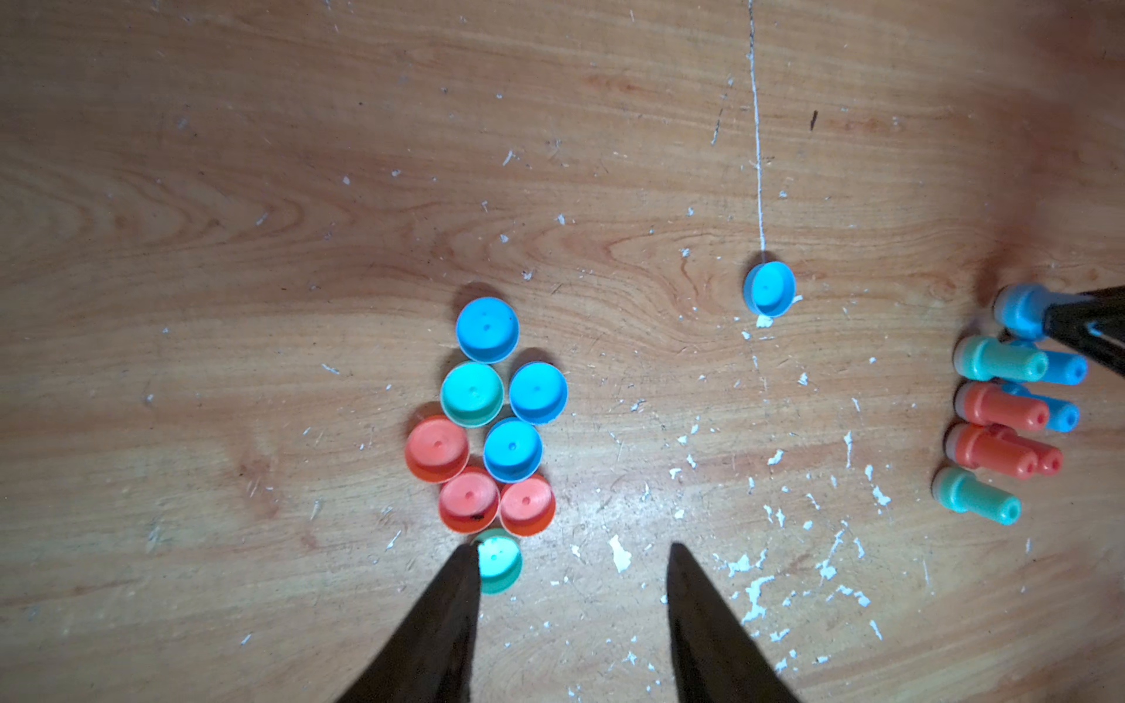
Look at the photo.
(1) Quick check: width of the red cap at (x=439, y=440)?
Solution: 2.7 centimeters
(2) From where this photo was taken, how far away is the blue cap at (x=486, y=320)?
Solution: 17.2 centimeters
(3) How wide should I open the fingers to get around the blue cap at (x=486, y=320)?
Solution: 2.7 centimeters
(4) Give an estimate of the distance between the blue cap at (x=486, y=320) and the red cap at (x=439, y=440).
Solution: 5.3 centimeters
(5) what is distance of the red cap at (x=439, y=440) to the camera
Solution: 17.3 centimeters
